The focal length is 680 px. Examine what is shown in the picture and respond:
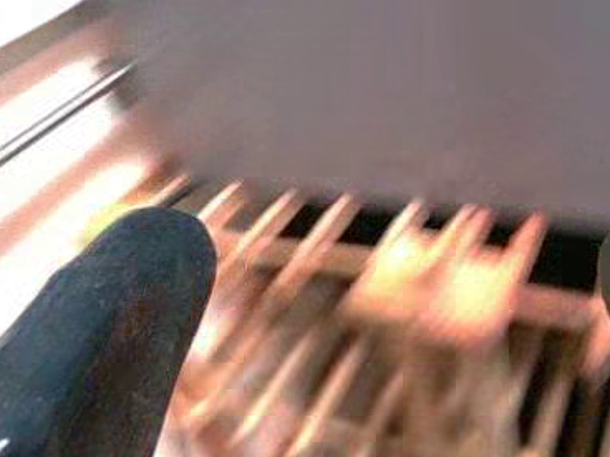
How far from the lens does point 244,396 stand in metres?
0.572

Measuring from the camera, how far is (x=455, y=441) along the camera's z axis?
374 millimetres

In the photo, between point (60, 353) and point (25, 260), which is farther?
point (25, 260)

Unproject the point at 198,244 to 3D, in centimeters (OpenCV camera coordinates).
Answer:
(-1.5, 0.2, 9.8)

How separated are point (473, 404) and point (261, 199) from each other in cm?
17.8

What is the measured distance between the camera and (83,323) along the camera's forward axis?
69 millimetres

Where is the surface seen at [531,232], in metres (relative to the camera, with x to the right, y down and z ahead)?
(0.114, 0.002, 0.331)

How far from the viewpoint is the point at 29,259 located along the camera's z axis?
418mm

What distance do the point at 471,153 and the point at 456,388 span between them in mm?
119

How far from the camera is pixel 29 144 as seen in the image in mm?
389

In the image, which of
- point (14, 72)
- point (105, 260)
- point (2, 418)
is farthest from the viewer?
point (14, 72)

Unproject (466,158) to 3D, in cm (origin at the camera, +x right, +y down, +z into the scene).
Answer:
(8.2, -3.5, 33.3)

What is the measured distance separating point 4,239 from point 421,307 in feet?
0.816

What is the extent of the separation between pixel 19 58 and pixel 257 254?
0.176m

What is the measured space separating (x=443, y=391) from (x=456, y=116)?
0.141m

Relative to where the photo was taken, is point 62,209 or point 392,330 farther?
point 62,209

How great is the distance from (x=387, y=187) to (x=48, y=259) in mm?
217

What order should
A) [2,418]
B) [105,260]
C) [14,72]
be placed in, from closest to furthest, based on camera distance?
[2,418] → [105,260] → [14,72]

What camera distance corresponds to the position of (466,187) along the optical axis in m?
0.346

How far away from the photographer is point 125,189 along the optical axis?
46.5cm

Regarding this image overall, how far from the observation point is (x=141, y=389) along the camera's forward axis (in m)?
0.078

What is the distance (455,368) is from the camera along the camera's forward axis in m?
0.326

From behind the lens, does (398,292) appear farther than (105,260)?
Yes
